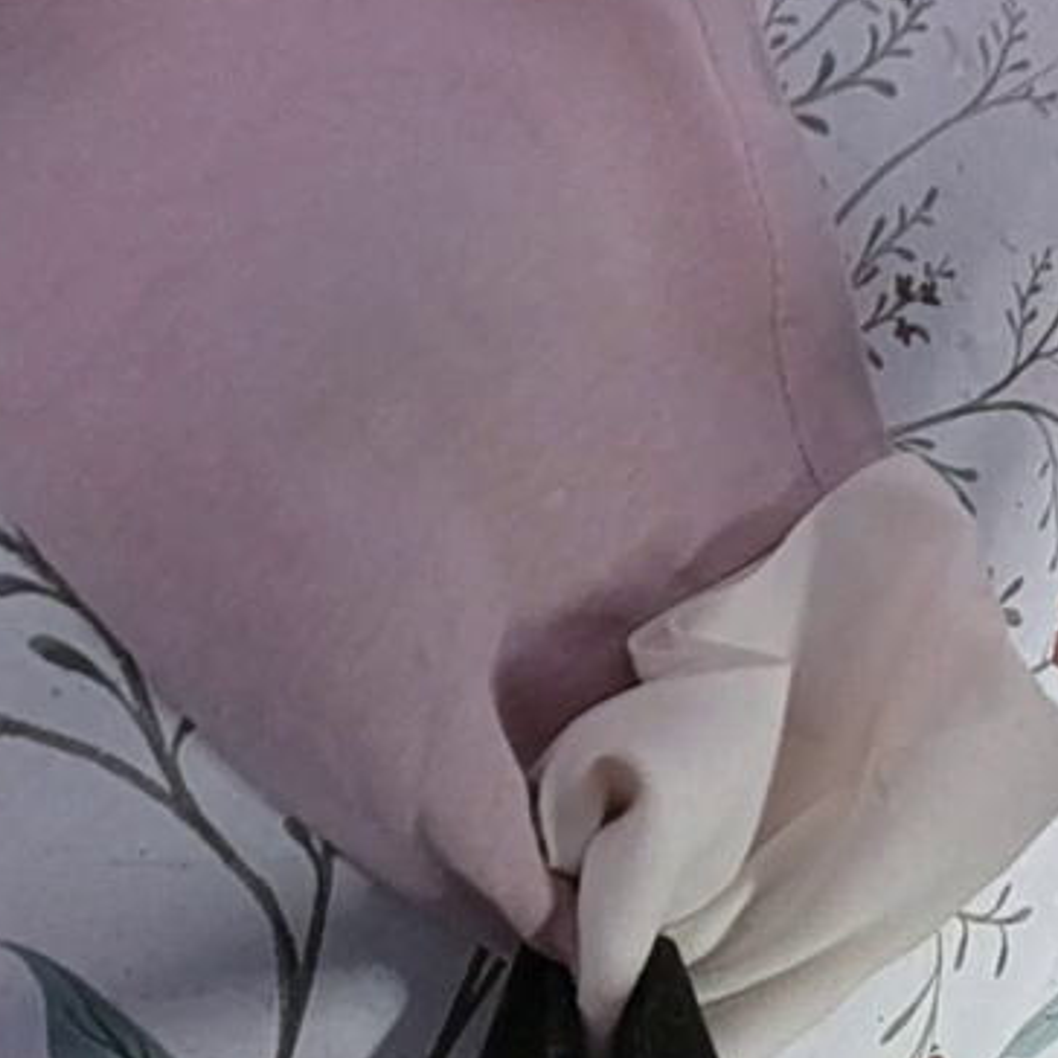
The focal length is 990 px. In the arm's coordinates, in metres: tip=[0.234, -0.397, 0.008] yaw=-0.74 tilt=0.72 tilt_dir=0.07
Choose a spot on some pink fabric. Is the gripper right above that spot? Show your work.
Pink fabric: at (303, 170)
Going straight down, the gripper lands at: (566, 956)
Error right in the image ≈ -0.031 m
Error up in the image ≈ 0.077 m
Image right, in the arm's axes = (cos(yaw), sin(yaw)) = (cos(-0.74), sin(-0.74)) = (0.738, -0.674)
Image up, in the arm's axes = (-sin(yaw), cos(yaw)) = (0.674, 0.738)
Move = error right × image right + error up × image up = -0.031 × (0.738, -0.674) + 0.077 × (0.674, 0.738) = (0.029, 0.078) m
New position = tip + move = (0.234, -0.397) + (0.029, 0.078) = (0.263, -0.319) m
Distance to move = √(0.029² + 0.078²) = 0.083 m
Lined up (within 0.02 m)? 0.083 ≥ 0.02, so no
